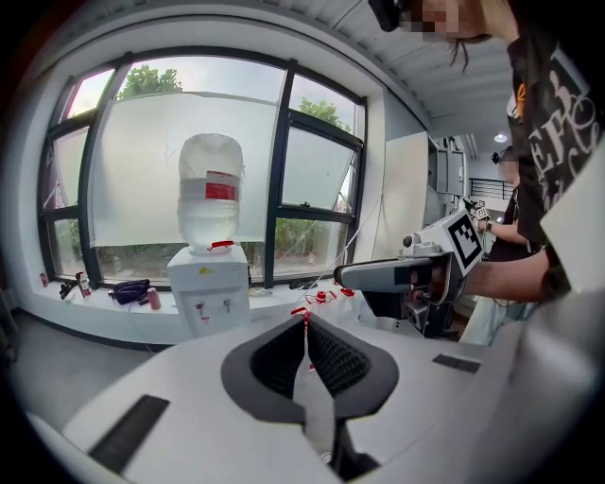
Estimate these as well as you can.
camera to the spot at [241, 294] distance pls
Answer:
56.1cm
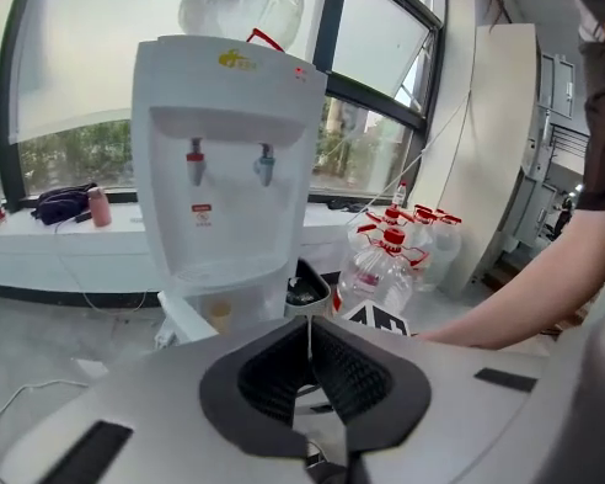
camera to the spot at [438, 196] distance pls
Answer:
110.8cm
